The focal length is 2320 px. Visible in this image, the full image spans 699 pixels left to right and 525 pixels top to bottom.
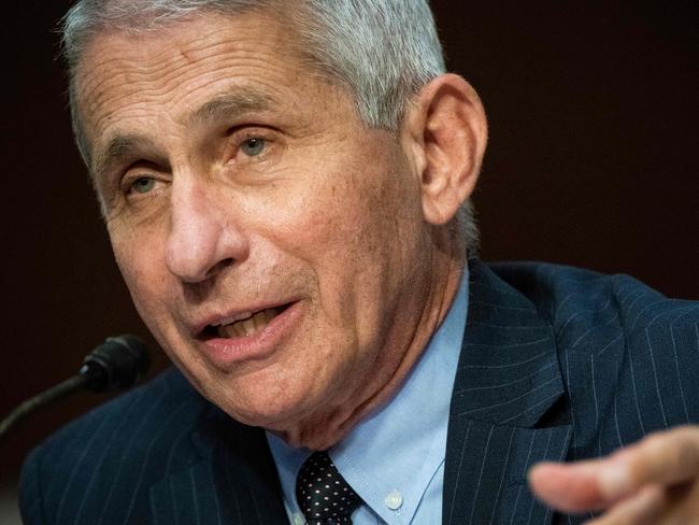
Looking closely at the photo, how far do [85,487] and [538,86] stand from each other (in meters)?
2.07

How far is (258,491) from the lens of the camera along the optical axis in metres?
4.98

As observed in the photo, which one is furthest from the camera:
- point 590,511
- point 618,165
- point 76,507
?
point 618,165

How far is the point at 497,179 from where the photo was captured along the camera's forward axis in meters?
6.91

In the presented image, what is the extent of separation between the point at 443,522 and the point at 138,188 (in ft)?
2.88

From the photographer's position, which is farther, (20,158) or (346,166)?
(20,158)

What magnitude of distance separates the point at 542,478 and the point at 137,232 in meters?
2.00

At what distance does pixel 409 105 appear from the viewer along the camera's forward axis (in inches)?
179

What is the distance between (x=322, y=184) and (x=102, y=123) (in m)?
0.49

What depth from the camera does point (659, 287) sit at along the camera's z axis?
6.76 m

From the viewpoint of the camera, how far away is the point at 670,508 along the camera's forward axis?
114 inches

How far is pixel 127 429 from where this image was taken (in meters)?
5.64

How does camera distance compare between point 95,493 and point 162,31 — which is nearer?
point 162,31

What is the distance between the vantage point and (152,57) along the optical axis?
4.24 m

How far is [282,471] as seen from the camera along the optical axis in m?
4.98

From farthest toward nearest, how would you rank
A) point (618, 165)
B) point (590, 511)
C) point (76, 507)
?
point (618, 165)
point (76, 507)
point (590, 511)

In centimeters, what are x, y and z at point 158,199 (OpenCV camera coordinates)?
(-36, -12, 443)

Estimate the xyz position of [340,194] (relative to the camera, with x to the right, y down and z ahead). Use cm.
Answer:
(-2, -12, 422)

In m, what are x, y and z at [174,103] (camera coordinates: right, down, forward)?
(-0.31, -0.28, 4.16)

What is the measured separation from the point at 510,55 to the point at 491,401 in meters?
2.46

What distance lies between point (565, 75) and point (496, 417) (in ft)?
8.00

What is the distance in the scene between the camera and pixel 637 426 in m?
4.30

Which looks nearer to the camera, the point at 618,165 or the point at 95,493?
the point at 95,493
